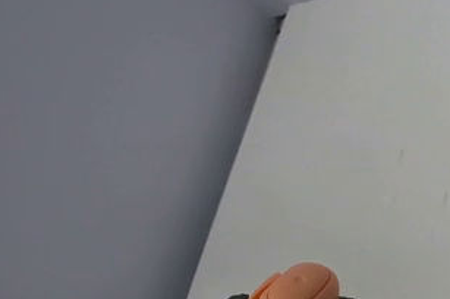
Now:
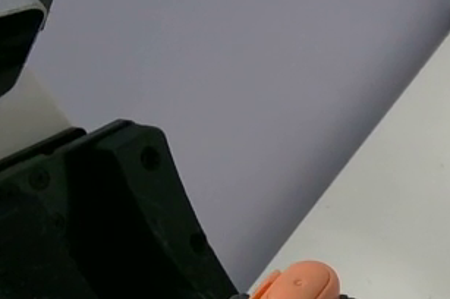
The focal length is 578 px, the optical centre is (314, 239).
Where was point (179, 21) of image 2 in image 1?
[16, 111]
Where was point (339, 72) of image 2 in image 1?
[187, 109]
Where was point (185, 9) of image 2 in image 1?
[18, 98]
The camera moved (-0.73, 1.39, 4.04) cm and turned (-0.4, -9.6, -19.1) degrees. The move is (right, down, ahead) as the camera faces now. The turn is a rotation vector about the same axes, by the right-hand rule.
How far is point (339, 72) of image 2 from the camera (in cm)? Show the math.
Same point in image 1: (187, 109)
Lens distortion: small
Corrected for the turn = (187, 109) rotated by (0.4, 9.6, 19.1) degrees = (333, 89)
Disparity in y = 89 - 72 = 17 px
Pixels from centre = 89 - 239 = -150 px
Depth = (focal length * move down - pixels from centre * move ahead) / disparity = (578 * 1.39 - (-150) * 4.04) / 17 = (803.42 - (-606)) / 17 = 1409.42 / 17 = 82.9 cm
